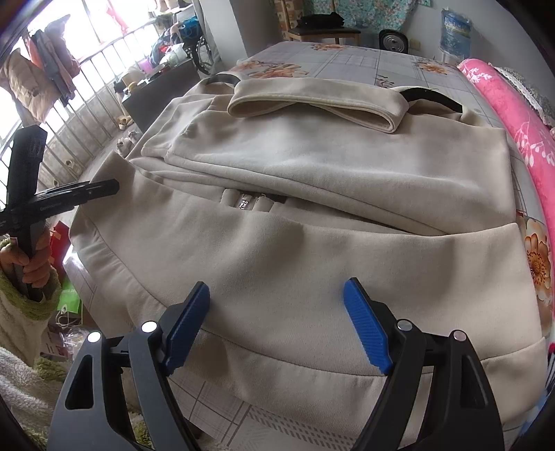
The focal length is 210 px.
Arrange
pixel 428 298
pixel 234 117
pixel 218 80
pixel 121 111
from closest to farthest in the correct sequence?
1. pixel 428 298
2. pixel 234 117
3. pixel 218 80
4. pixel 121 111

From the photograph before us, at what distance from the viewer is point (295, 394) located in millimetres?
93

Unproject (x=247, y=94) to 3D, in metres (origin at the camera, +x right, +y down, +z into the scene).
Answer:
(-0.033, -0.159, 0.215)

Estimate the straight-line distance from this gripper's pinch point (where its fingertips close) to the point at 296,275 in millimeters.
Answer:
14

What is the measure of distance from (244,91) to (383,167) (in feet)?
0.608

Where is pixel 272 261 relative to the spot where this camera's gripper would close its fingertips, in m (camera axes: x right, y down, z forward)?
(-0.003, -0.016, 0.006)

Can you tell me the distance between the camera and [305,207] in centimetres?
15.5

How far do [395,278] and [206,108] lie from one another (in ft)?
0.930

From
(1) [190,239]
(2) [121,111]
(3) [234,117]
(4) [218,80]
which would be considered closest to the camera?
(1) [190,239]

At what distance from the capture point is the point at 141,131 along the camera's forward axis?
118.3 cm

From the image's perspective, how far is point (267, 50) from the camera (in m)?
0.432

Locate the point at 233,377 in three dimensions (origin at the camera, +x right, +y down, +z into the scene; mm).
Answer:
(-25, 88, 104)

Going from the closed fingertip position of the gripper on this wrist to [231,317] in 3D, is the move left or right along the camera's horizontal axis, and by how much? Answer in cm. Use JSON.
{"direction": "left", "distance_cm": 2.7}

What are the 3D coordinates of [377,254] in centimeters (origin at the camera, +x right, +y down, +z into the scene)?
(6.3, 1.5, 12.1)

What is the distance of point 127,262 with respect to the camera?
161 millimetres

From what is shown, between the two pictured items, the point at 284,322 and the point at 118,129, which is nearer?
the point at 284,322

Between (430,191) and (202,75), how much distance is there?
7.340ft

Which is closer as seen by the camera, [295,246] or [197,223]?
[295,246]

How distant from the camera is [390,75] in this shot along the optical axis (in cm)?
27.0

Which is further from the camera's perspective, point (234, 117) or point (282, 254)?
point (234, 117)

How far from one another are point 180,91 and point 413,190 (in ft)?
5.151

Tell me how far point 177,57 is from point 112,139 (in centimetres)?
127.8

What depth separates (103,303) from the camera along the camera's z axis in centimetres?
15.3

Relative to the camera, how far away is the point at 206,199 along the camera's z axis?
0.170m

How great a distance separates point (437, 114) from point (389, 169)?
147 mm

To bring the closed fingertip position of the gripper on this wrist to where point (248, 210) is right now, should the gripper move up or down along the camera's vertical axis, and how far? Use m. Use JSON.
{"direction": "up", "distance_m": 0.050}

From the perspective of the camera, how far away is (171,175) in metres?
0.196
